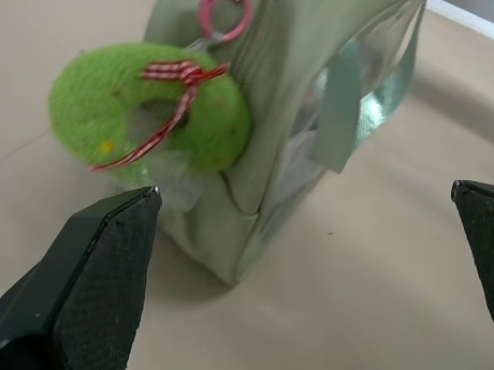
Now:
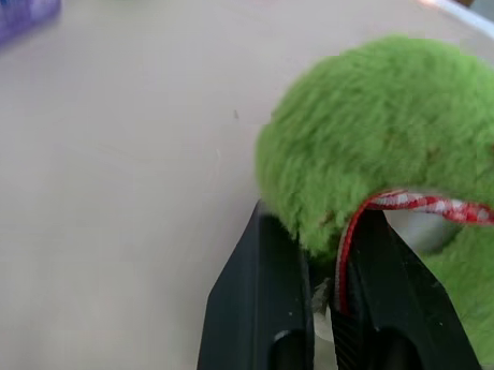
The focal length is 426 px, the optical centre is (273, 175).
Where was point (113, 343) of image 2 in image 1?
out of view
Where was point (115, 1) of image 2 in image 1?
out of view
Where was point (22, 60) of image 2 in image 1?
out of view
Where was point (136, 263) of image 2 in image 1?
out of view
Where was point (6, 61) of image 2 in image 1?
out of view
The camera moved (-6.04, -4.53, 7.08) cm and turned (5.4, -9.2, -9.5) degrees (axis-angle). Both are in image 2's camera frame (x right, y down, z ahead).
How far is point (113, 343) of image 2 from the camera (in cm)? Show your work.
In image 1: out of view, so can't triangulate
Estimated depth ≈ 17.3 cm
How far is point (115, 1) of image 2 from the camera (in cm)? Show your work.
In image 1: out of view, so can't triangulate
Estimated depth ≈ 38.9 cm
